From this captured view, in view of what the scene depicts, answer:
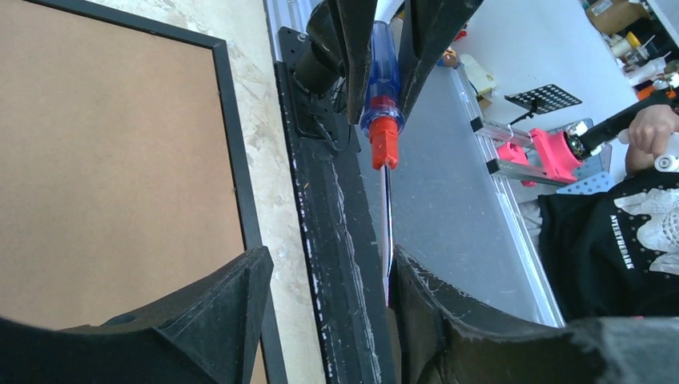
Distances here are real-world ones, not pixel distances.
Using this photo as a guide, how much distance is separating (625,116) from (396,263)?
104.9 cm

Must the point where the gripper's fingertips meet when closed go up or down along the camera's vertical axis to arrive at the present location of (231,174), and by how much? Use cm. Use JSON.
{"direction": "up", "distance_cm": 4.8}

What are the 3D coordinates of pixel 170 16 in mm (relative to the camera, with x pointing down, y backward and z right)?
(-229, -435, -222)

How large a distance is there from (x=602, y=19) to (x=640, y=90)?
53.8 centimetres

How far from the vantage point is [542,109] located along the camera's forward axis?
7.064 ft

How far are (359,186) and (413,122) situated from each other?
0.240 m

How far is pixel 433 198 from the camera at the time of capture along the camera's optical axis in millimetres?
613

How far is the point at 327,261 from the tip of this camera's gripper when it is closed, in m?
0.286

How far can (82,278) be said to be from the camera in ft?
0.869

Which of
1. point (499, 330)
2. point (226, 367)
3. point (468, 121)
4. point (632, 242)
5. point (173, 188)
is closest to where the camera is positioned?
point (499, 330)

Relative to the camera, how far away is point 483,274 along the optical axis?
0.616 meters

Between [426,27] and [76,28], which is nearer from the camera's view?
[426,27]

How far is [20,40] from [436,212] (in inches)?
22.41

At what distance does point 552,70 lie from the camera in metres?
2.364

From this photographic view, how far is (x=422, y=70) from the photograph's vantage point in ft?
0.496

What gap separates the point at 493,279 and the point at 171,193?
55.2 cm

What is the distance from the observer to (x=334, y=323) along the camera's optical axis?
400 millimetres

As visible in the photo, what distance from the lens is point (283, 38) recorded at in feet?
1.759

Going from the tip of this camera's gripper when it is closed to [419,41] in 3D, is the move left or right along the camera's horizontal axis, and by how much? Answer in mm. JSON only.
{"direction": "right", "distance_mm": 39}

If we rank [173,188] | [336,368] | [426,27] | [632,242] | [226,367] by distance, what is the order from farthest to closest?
[632,242] > [336,368] > [173,188] > [426,27] > [226,367]

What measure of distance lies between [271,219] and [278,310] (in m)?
0.104

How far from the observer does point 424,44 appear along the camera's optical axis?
140 mm

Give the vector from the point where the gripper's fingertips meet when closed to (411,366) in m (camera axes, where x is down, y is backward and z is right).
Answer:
(0.025, 0.049, 0.027)

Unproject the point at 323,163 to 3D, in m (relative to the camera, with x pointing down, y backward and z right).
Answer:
(-0.045, -0.488, -0.031)

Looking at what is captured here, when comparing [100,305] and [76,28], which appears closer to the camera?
[100,305]

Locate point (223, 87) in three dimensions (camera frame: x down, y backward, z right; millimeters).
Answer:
(-132, -419, -148)

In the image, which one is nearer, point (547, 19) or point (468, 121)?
point (468, 121)
